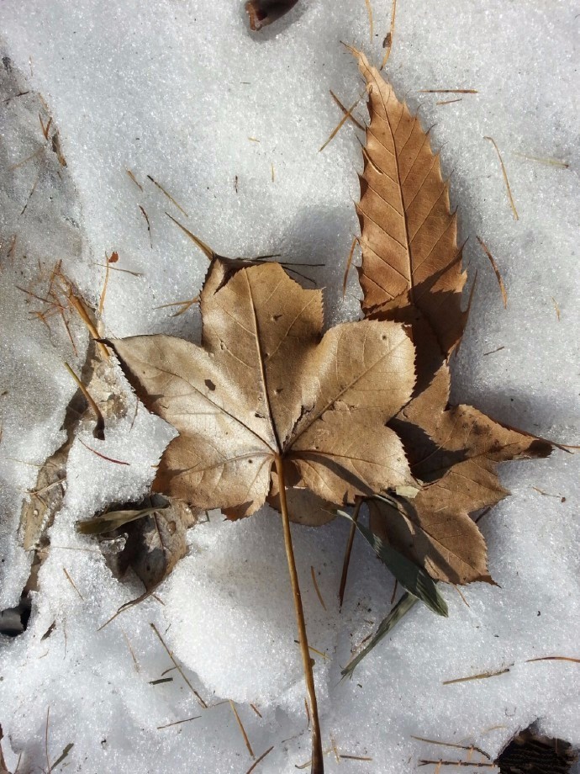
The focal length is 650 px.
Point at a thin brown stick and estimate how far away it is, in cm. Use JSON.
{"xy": [349, 550], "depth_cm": 26.4}
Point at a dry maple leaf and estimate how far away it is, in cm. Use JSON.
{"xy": [275, 405], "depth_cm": 23.4}
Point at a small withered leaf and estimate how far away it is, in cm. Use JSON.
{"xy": [405, 220], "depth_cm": 23.1}
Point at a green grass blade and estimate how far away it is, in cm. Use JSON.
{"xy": [405, 571], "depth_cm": 24.6}
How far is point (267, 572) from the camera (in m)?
0.266
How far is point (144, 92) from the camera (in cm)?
25.4
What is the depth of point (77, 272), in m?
0.281
